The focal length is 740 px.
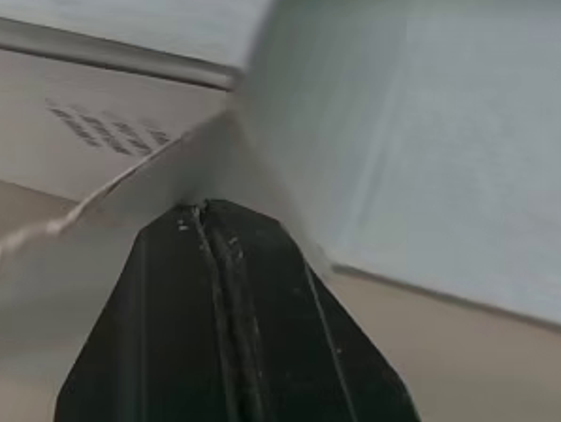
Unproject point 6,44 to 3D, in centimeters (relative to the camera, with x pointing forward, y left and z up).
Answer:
(10.1, 3.9, 2.4)

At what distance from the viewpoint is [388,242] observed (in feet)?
0.534

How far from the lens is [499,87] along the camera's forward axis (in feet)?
0.569

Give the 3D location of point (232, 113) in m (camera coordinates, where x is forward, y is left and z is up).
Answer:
(0.102, 0.007, 0.013)

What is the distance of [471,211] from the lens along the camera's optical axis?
0.537ft

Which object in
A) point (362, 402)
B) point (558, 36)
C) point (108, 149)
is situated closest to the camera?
point (362, 402)

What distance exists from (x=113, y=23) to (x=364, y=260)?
3.39 inches

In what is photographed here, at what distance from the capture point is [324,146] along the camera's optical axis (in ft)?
0.566

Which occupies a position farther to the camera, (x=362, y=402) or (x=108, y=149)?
(x=108, y=149)

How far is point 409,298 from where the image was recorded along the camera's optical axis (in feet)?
0.520

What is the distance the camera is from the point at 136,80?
0.098 meters

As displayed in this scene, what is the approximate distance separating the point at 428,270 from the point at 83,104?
83 millimetres

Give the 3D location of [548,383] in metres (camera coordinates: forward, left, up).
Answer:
(0.150, -0.050, -0.033)

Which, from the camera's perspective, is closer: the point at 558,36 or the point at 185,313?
the point at 185,313

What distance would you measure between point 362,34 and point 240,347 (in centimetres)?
13.0

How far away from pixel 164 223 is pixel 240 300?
0.84 inches

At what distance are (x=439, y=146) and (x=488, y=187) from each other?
14 millimetres

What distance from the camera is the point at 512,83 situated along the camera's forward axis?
17.3 centimetres

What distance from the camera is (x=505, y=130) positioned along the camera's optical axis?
169 mm

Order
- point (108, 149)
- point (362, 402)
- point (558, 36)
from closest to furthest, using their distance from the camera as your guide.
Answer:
point (362, 402) < point (108, 149) < point (558, 36)

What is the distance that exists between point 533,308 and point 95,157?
3.59 inches

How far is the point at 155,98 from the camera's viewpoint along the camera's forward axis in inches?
4.02
